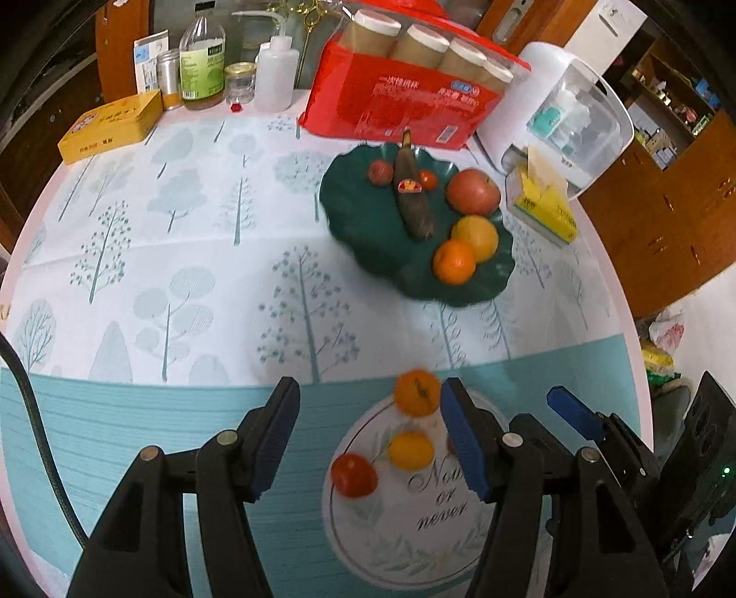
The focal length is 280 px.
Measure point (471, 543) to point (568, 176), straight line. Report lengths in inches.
Best guess: 23.5 in.
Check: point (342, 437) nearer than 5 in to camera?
No.
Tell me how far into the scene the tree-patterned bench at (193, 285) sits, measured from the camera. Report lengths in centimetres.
That's 21.7 cm.
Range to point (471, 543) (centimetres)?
Estimated at 19.1 cm.
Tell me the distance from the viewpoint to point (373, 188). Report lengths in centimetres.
Depth: 31.4 cm.
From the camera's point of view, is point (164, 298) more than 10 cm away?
Yes.
